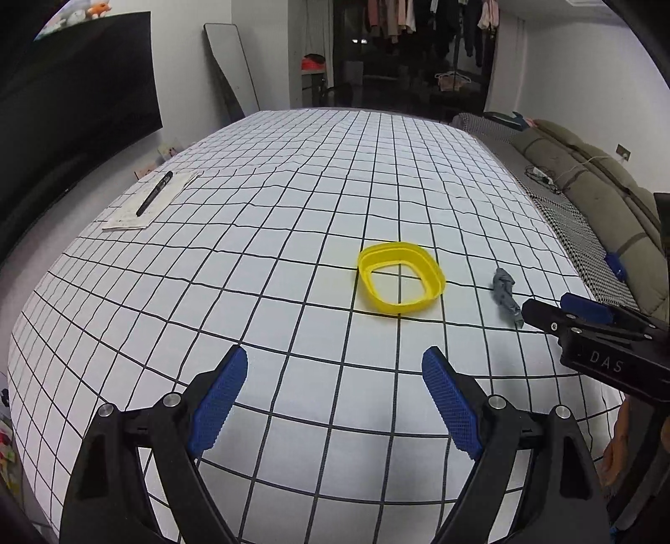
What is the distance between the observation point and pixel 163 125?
1.110 metres

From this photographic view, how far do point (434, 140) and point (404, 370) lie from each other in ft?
2.102

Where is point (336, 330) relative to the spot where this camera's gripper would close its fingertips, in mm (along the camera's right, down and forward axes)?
(1, 4, 63)

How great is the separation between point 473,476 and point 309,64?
356.1 cm

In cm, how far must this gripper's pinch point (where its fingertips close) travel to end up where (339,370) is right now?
5.0

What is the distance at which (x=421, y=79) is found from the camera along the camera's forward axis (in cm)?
248.6

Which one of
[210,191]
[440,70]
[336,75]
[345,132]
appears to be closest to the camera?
[210,191]

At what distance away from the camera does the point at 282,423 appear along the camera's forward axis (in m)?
0.144

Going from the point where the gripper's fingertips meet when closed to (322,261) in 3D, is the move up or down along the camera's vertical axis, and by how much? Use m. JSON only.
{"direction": "up", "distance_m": 0.052}

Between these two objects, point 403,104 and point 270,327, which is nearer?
point 270,327

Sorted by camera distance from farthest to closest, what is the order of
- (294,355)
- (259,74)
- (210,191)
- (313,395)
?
(259,74) > (210,191) > (294,355) > (313,395)

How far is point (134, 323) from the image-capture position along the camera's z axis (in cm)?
18.6

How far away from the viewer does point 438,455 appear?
127 millimetres

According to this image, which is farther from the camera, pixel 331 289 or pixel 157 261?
pixel 157 261

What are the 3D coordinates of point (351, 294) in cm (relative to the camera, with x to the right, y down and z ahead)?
(1.3, 1.2, 21.8)

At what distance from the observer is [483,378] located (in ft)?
0.533

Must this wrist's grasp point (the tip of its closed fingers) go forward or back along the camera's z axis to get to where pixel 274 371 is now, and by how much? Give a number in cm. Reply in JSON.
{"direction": "forward", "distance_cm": 3.8}

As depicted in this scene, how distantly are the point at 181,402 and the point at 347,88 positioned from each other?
387.4 cm

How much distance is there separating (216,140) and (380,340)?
675 millimetres

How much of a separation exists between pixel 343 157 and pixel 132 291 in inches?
15.78

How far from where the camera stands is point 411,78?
8.250 feet

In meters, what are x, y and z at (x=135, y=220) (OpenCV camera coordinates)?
(-0.313, -0.093, 0.303)

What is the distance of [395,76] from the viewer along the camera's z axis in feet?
8.387

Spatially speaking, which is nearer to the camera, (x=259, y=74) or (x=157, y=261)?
(x=157, y=261)

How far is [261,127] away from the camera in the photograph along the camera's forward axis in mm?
627

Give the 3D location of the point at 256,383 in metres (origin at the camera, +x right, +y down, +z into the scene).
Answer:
(-0.054, 0.072, 0.161)

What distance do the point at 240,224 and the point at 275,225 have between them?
0.149ft
